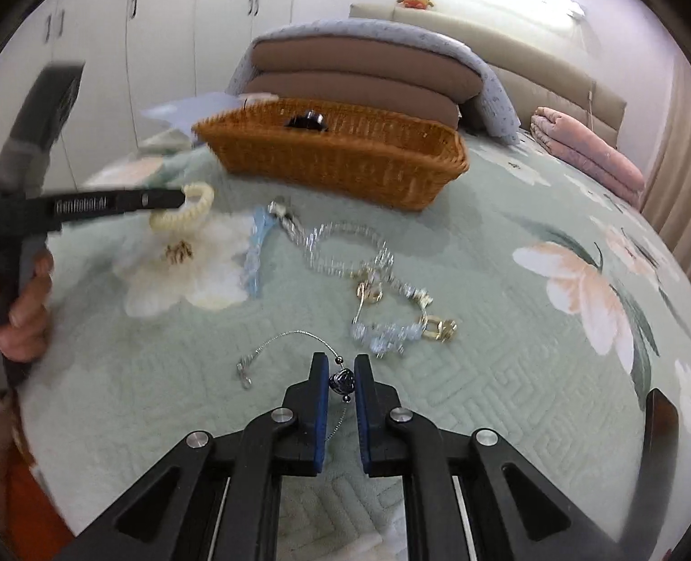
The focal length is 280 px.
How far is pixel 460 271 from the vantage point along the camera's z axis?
199 mm

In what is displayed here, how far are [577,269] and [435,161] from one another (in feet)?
0.67

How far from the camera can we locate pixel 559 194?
42.0 cm

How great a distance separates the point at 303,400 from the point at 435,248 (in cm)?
17.0

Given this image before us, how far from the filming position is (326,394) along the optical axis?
0.305ft

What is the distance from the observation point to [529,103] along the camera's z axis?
1.11 m

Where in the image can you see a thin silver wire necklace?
(342, 381)

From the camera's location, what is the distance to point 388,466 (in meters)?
0.06

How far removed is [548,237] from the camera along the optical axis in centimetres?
26.6

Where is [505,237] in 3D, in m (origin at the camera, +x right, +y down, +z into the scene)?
(0.162, -0.044, 0.246)

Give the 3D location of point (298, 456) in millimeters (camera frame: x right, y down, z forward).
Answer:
(-13, 47, 63)

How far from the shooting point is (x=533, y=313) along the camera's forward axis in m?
0.18

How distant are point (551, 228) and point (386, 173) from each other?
0.804 feet

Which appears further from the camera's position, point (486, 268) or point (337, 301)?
point (486, 268)

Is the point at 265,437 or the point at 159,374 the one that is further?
the point at 159,374

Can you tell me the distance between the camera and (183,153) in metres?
0.34

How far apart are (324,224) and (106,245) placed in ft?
0.69

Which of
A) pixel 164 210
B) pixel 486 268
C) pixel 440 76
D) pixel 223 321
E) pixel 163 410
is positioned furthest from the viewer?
pixel 440 76
